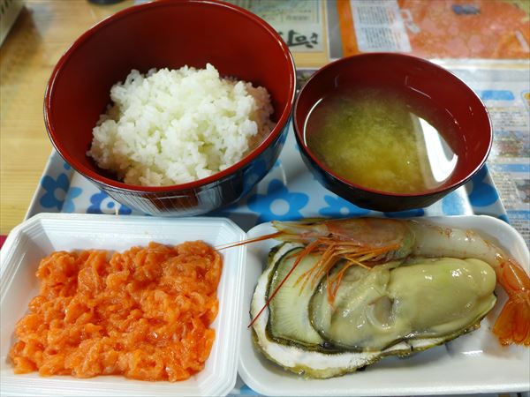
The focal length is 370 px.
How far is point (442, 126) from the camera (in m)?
0.222
